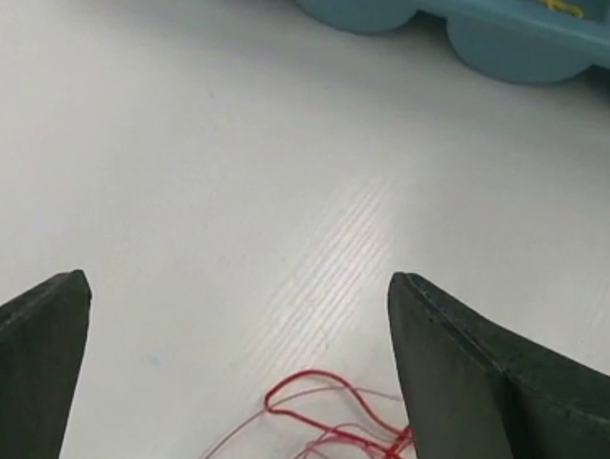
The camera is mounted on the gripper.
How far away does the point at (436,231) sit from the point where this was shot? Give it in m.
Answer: 0.423 meters.
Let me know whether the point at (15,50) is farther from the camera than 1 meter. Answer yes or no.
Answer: No.
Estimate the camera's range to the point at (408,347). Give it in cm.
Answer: 13.5 centimeters.
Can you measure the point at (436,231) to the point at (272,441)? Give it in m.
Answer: 0.168 meters.
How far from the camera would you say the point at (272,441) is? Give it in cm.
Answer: 35.7 centimeters.
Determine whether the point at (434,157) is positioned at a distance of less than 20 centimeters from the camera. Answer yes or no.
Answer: No.
